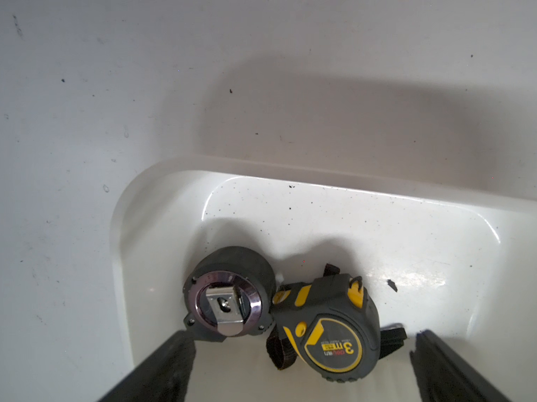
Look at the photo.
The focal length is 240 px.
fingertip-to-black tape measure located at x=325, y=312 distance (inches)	1.9
